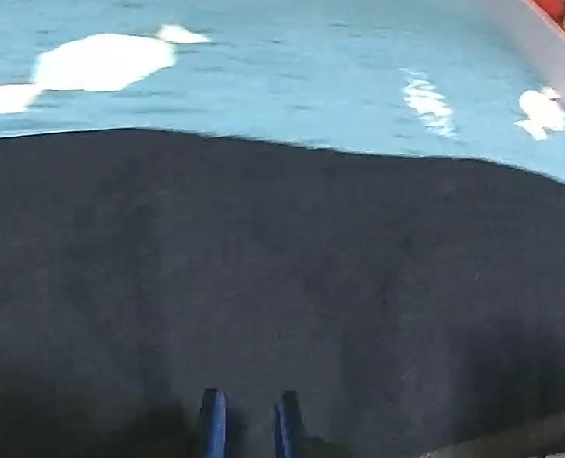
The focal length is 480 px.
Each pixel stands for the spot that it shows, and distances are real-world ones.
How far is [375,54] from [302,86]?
0.430 ft

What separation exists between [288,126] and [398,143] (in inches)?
3.61

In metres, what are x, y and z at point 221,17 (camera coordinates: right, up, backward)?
(-0.051, 0.190, -0.396)

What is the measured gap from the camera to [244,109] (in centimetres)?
32.3

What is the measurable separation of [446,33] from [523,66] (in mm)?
142

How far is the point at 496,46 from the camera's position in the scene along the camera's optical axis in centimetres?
61.4

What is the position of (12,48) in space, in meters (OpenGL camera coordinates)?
(-0.189, 0.136, -0.289)

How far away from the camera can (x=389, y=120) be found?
0.379 metres

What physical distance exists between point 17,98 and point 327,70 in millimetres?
248

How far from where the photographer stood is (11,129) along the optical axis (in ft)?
0.803

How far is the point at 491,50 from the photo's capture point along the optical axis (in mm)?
593

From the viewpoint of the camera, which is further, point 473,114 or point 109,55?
point 473,114

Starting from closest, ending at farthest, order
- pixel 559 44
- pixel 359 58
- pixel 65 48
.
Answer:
pixel 65 48 → pixel 359 58 → pixel 559 44

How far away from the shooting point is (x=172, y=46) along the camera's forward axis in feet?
1.129

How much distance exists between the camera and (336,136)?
1.112 ft

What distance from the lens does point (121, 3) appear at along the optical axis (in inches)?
14.39

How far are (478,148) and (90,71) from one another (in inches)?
12.86

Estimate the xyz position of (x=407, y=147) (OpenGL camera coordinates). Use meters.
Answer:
(0.098, 0.065, -0.364)

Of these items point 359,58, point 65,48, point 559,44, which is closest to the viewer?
point 65,48

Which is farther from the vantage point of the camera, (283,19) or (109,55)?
(283,19)

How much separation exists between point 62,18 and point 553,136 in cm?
52.4

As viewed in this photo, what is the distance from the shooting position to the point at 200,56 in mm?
347
